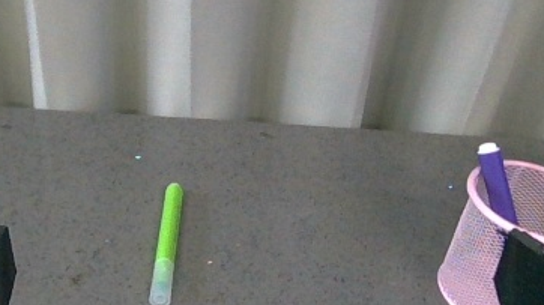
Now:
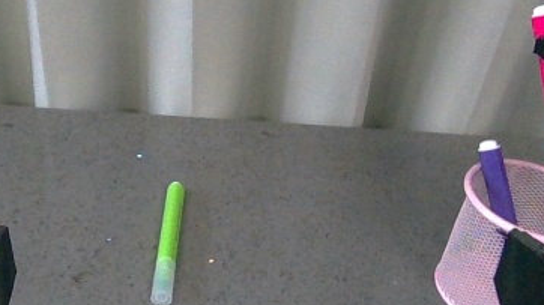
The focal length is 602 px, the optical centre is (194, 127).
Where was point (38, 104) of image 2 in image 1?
[37, 105]
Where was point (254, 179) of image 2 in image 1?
[253, 180]
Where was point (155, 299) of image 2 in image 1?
[153, 301]
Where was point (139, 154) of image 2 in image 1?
[137, 155]
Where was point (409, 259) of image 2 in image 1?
[408, 259]
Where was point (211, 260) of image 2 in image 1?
[209, 262]
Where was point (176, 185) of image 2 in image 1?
[175, 186]
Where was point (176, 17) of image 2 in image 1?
[174, 18]
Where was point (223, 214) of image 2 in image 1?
[221, 215]
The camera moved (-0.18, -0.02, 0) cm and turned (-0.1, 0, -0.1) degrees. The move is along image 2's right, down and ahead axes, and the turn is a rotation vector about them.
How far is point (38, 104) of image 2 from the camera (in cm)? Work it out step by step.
Same point in image 1: (37, 105)
Lens distortion: small
With the camera's turn undone = (37, 105) rotated by (0.1, 0, 0.1) degrees = (37, 104)
Shift in x = 37 - 38 = -1 px, too small to triangulate
Depth ≈ 69.5 cm
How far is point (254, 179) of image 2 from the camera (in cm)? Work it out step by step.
Same point in image 1: (253, 180)
Lens distortion: small
With the camera's turn undone = (253, 180) rotated by (0.1, 0, 0.1) degrees = (253, 179)
Shift in x = 253 - 254 = -1 px, too small to triangulate
Depth ≈ 58.2 cm
